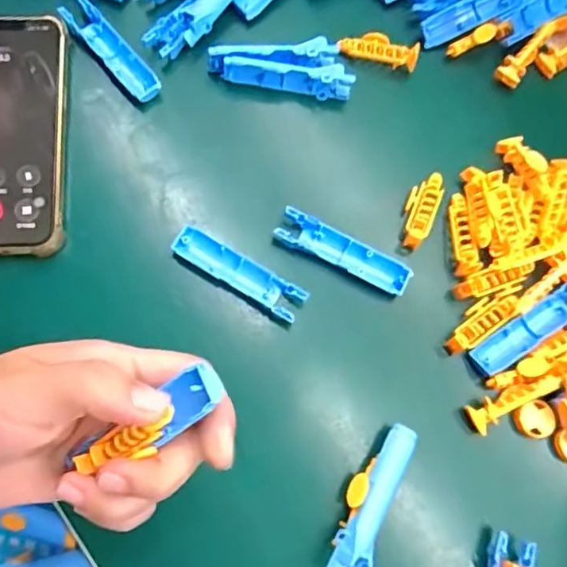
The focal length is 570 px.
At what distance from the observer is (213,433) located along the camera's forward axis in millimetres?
198

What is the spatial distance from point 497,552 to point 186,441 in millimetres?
174

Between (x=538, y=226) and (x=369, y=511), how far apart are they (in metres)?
0.185

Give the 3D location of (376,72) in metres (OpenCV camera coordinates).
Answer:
(0.060, -0.137, 0.374)

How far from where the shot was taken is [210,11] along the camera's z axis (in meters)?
0.346

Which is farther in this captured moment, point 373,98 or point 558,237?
point 373,98

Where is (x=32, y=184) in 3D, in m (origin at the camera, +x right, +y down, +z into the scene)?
(-0.140, -0.055, 0.310)

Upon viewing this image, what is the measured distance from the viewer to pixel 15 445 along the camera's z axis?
0.195 metres

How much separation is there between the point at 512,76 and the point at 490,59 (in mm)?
21

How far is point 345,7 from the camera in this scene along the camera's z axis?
389 mm

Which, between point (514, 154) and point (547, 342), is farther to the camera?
point (514, 154)

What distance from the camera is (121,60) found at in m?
0.340

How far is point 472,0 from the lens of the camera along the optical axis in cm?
36.4

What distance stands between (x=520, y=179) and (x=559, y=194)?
0.076 feet

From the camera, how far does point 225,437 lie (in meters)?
0.198

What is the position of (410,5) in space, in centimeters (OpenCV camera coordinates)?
(8.1, -17.9, 37.3)

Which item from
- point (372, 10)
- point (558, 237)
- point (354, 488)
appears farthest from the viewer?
point (372, 10)

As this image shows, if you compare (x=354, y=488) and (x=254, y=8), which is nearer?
(x=354, y=488)

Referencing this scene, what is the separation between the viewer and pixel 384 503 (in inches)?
11.14

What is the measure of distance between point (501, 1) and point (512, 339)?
21.4 centimetres

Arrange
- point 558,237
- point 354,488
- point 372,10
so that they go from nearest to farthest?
point 354,488, point 558,237, point 372,10

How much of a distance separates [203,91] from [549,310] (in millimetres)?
257

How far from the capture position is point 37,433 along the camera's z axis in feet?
0.643
